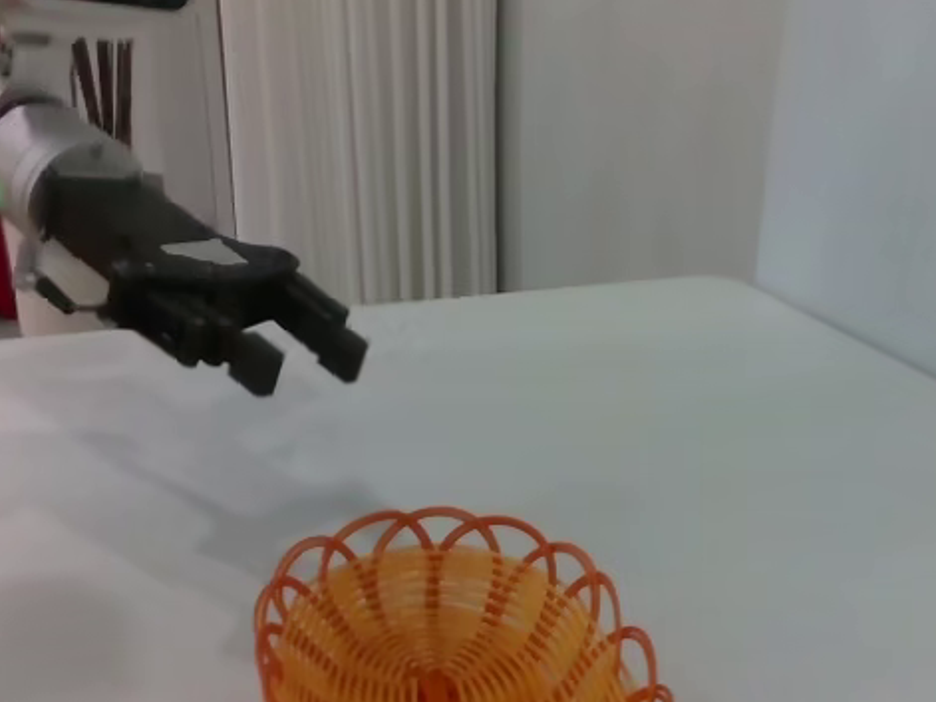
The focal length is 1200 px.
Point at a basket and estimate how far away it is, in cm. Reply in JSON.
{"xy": [456, 681], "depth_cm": 43.4}
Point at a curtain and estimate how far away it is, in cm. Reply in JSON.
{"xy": [356, 96], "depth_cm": 193.3}
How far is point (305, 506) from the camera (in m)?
0.579
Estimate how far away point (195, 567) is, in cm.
52.5
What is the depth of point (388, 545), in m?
0.507
